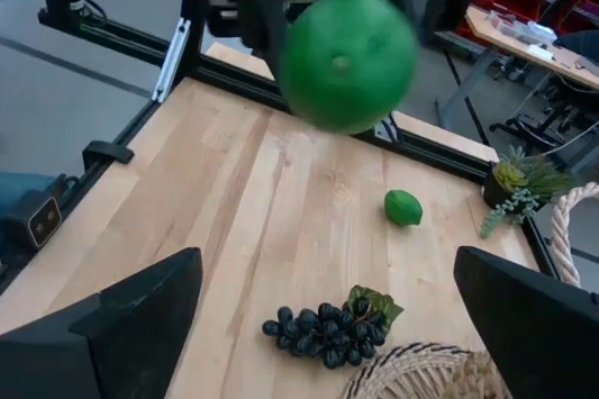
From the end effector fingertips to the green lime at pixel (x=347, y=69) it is nine centimetres.
